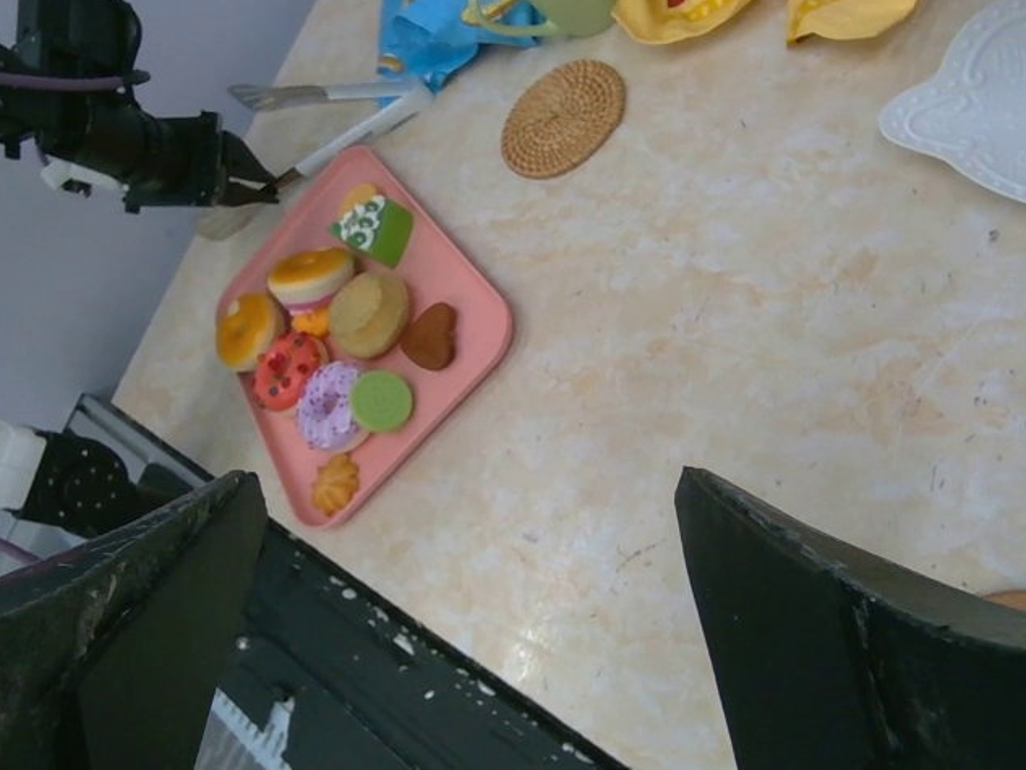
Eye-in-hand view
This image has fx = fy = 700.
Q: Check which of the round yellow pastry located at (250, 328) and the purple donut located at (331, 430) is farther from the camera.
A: The round yellow pastry.
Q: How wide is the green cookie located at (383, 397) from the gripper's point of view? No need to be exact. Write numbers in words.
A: Four centimetres.
